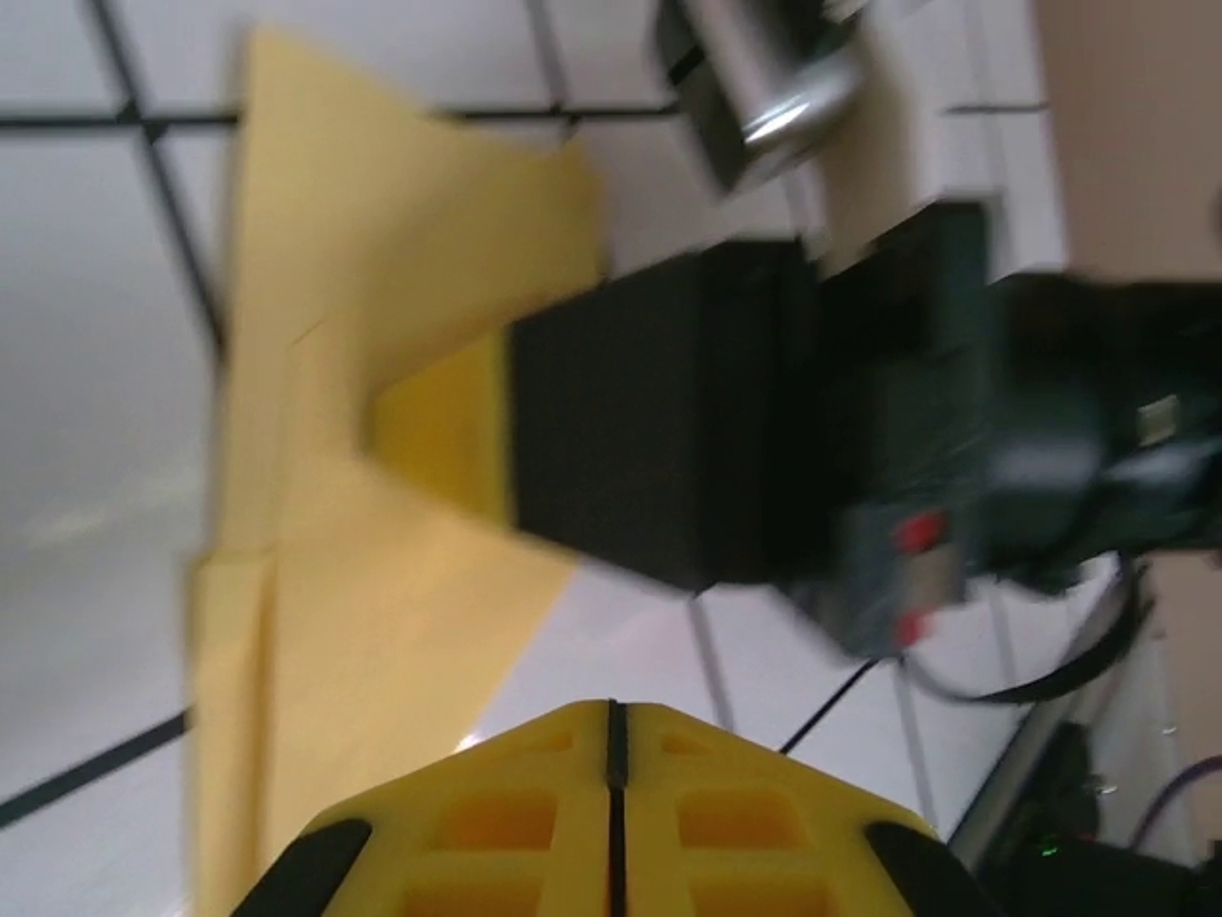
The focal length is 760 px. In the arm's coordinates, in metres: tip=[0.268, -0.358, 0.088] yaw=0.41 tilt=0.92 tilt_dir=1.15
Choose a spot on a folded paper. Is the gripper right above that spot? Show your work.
Folded paper: at (365, 575)
Going straight down, the gripper lands at: (345, 665)
Error right in the image ≈ 0.004 m
Error up in the image ≈ 0.018 m
Image right, in the arm's axes = (cos(yaw), sin(yaw)) = (cos(0.41), sin(0.41)) = (0.917, 0.399)
Image up, in the arm's axes = (-sin(yaw), cos(yaw)) = (-0.399, 0.917)
Move = error right * image right + error up * image up = 0.004 * (0.917, 0.399) + 0.018 * (-0.399, 0.917) = (-0.004, 0.018) m
Target = tip + move = (0.268, -0.358) + (-0.004, 0.018) = (0.264, -0.340) m
Length of the move = sqrt((-0.004)^2 + 0.018^2) = 0.018 m
Lined up (within 0.02 m)? 0.018 < 0.02, so yes
